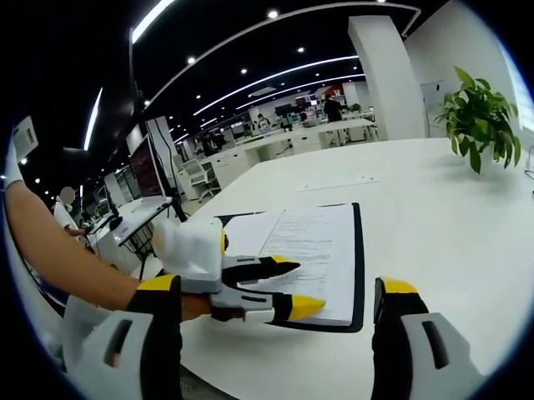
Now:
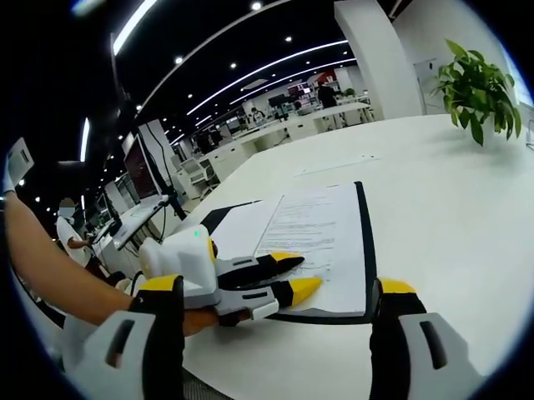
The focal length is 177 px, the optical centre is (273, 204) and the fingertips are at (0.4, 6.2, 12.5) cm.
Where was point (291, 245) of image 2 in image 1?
[289, 257]
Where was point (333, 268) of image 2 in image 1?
[327, 281]
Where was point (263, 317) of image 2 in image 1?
[260, 322]
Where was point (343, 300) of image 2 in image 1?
[334, 309]
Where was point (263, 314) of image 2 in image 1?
[259, 319]
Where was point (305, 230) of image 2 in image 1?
[303, 245]
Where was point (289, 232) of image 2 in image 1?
[288, 246]
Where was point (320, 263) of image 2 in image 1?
[316, 276]
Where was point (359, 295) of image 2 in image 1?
[348, 306]
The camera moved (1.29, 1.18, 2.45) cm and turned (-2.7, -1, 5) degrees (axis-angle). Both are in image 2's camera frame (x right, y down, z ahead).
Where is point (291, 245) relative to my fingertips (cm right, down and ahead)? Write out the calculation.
In image 1: (289, 257)
Lens distortion: small
With the camera's turn undone = (289, 257) rotated by (2.7, 1, -5) degrees = (296, 246)
Parallax in x = 296 - 291 = 5 px, too small to triangulate
Depth ≈ 28.6 cm
Right of the camera ≈ 3.0 cm
Down from the camera ≈ 6.8 cm
Offset = (right, down, depth) - fingertips = (3.0, 6.8, 28.6) - (0.4, 6.2, 12.5) = (2.6, 0.6, 16.1) cm
Between the fingers? no
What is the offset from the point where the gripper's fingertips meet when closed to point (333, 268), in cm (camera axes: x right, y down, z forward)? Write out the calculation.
In image 1: (327, 281)
Lens distortion: small
With the camera's turn undone = (327, 281) rotated by (2.7, 1, -5) degrees = (335, 267)
Parallax in x = 335 - 333 = 2 px, too small to triangulate
Depth ≈ 21.2 cm
Right of the camera ≈ 7.8 cm
Down from the camera ≈ 8.5 cm
Offset = (right, down, depth) - fingertips = (7.8, 8.5, 21.2) - (0.4, 6.2, 12.5) = (7.4, 2.3, 8.7) cm
Between the fingers? no
